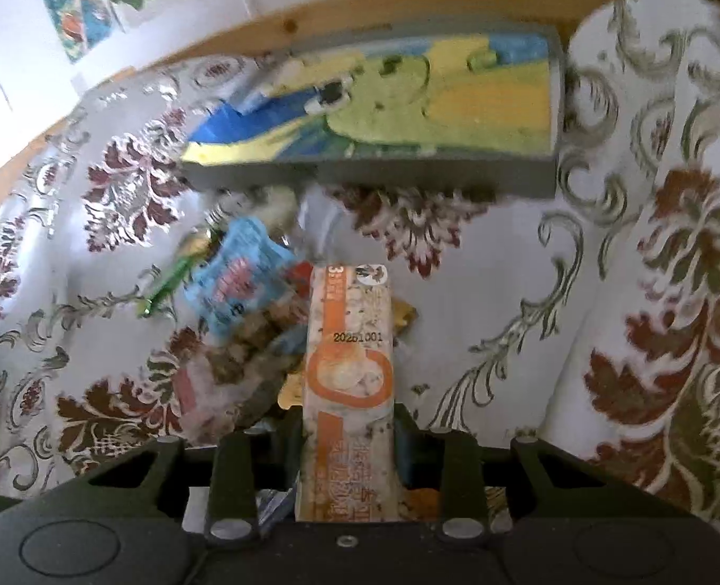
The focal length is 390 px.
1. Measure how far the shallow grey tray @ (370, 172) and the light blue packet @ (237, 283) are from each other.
12.7 cm
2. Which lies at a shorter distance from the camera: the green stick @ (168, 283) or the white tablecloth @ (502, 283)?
the white tablecloth
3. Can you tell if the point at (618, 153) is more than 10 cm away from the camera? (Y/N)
Y
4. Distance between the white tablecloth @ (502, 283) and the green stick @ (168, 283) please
27.5 cm
